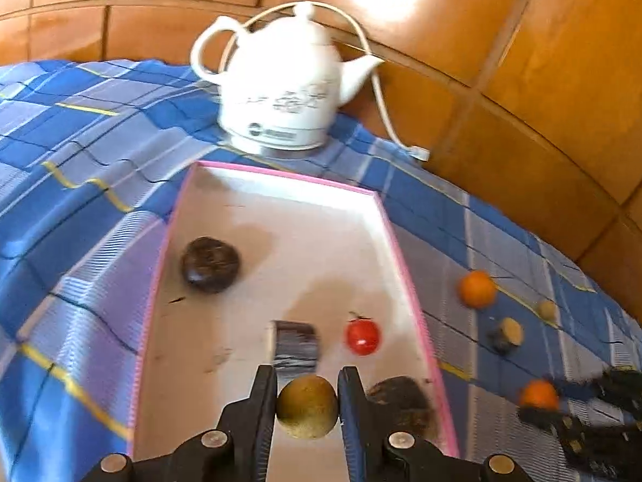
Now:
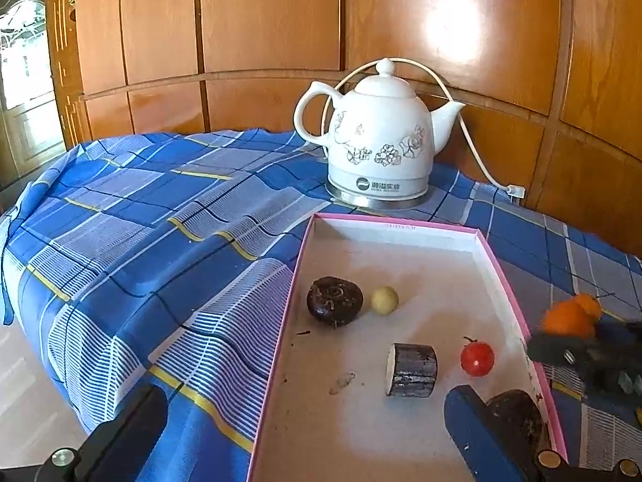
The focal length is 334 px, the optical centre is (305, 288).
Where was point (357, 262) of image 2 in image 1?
[239, 218]
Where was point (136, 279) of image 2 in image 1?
[5, 237]
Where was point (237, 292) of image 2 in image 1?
[108, 252]
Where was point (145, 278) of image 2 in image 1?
[15, 236]
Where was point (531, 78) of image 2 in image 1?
[462, 48]
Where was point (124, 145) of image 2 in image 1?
[14, 74]
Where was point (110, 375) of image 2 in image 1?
out of view
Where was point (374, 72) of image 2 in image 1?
[290, 13]
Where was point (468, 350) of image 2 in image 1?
[354, 327]
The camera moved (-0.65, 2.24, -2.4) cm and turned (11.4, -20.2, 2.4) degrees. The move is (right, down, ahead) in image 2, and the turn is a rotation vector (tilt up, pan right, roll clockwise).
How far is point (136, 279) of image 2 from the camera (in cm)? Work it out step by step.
Same point in image 1: (5, 237)
Lens distortion: too large to triangulate
Depth ≈ 31.0 cm
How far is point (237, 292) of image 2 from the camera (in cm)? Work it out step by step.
Same point in image 1: (108, 252)
Lens distortion: too large to triangulate
Depth ≈ 28.6 cm
